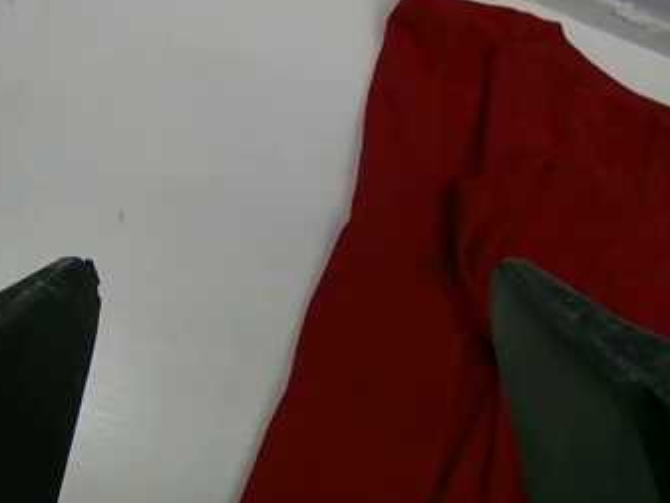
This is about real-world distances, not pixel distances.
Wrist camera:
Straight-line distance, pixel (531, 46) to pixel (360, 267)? 20.5cm
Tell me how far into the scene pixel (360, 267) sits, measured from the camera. 45.0cm
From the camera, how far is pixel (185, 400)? 40.3cm
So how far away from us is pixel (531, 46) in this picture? 52.3cm
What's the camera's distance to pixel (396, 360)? 43.9cm
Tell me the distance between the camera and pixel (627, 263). 50.5cm
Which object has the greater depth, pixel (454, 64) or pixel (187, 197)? pixel (454, 64)
